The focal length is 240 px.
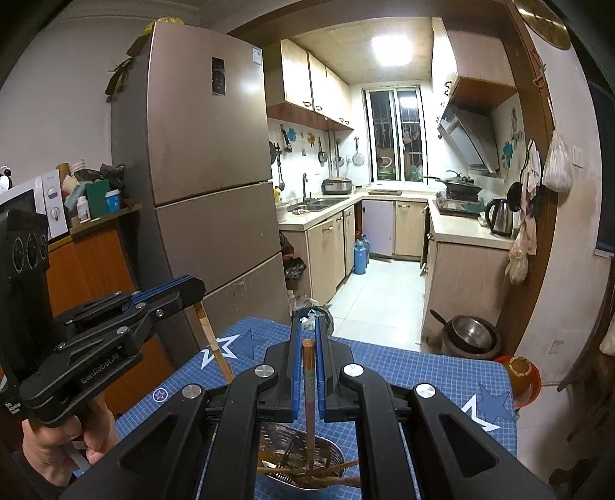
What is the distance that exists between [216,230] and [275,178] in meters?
1.409

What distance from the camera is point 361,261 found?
2524 millimetres

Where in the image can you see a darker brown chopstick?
(309,399)

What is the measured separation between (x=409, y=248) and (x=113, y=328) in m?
2.866

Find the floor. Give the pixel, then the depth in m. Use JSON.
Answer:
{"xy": [392, 314], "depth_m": 1.815}

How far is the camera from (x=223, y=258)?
2.766 ft

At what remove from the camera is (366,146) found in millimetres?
2801

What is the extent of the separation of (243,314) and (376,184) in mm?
2716

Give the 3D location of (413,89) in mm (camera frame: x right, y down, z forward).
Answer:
(1396, -2248, 2236)

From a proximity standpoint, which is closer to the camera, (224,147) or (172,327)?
(224,147)

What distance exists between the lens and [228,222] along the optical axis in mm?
845

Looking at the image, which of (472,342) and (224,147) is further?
(472,342)

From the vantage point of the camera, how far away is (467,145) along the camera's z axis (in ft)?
4.894

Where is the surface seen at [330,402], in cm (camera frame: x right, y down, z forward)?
(0.8, 4.8, 7.1)

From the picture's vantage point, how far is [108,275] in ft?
2.140

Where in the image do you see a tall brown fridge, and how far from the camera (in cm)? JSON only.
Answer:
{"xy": [204, 185], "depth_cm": 72.4}

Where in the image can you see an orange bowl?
(519, 374)

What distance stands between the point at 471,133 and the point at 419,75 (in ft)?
4.798

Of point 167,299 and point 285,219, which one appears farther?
point 285,219

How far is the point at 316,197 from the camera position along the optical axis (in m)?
2.651

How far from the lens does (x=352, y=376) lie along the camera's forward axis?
7.9 centimetres
